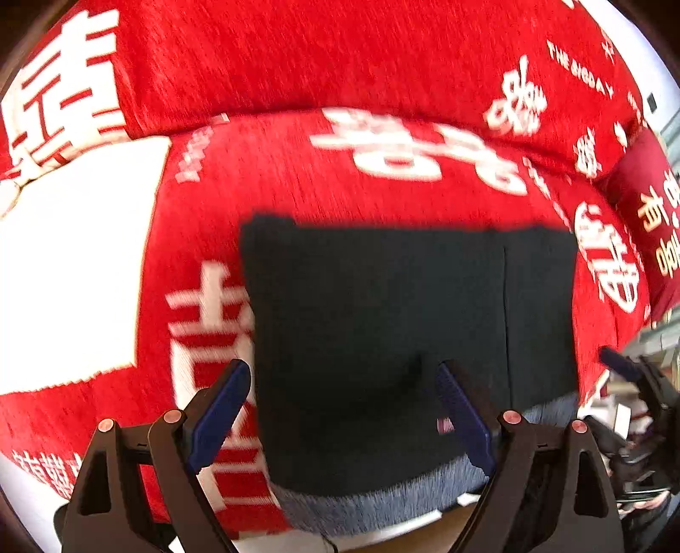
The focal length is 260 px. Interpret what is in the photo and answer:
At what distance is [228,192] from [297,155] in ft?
0.307

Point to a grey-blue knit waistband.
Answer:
(374, 506)

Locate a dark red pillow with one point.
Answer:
[650, 212]

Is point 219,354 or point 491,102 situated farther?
point 491,102

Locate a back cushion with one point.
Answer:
(340, 51)

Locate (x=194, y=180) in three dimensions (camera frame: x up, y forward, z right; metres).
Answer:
(0.123, 0.243, -0.166)

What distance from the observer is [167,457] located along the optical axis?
4.7 centimetres

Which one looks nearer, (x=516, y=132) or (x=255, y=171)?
(x=255, y=171)

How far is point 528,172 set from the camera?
0.391 m

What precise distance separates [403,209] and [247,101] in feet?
0.913

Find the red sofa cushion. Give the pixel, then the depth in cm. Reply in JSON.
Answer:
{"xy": [297, 179], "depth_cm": 25.5}

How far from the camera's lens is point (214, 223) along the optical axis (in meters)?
0.219

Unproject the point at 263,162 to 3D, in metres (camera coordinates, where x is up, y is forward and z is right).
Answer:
(0.144, 0.264, -0.089)

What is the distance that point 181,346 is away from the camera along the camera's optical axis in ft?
0.559

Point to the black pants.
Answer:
(382,323)

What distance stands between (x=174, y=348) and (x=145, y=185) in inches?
8.29

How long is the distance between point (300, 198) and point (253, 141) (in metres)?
0.131

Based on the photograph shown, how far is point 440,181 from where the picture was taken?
29.2 centimetres

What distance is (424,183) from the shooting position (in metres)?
0.281

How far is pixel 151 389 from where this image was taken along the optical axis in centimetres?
15.4

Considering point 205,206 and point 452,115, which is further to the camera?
point 452,115

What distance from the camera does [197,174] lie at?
24.8cm
